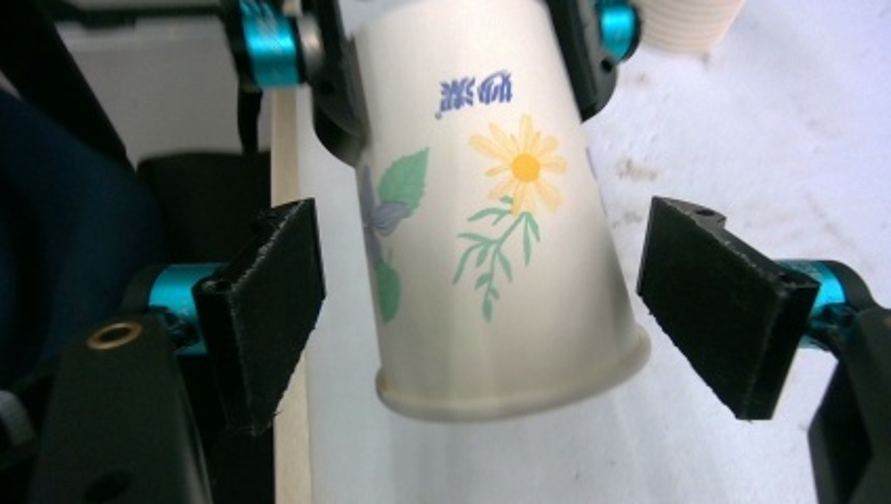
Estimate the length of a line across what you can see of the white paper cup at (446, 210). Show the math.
Physical size ~ 5.6 cm
Edges: (364, 218), (598, 197)
Size in the image = sqrt((598 - 364)**2 + (218 - 197)**2) = 235 px
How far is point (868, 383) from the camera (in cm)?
6.1
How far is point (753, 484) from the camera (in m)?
0.169
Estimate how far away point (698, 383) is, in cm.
18.7
